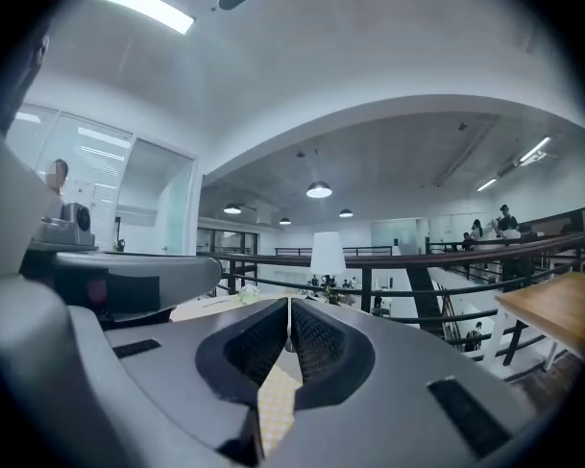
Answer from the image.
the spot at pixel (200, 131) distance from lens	175 centimeters
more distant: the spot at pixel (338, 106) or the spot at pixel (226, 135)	The spot at pixel (226, 135)
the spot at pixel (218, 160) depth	174 centimeters
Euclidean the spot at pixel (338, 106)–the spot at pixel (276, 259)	139 centimeters
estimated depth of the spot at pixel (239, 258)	143 centimeters
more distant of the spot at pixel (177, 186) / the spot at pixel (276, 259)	The spot at pixel (177, 186)
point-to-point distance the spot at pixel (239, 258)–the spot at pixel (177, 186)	149 centimeters
